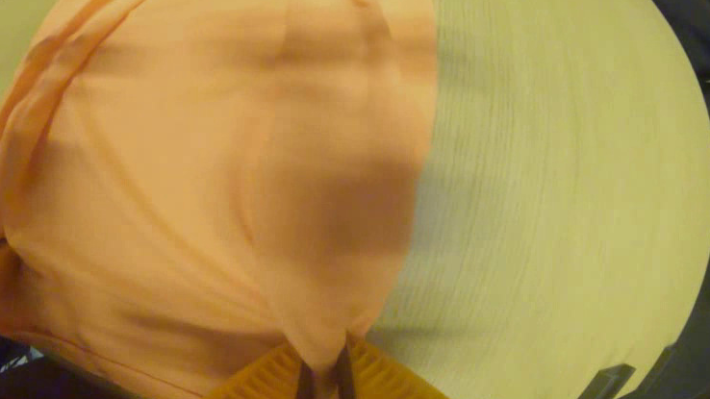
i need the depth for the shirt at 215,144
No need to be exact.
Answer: 5 in
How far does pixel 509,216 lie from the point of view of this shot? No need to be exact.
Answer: 5 in
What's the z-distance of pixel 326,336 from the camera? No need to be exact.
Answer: 5 in
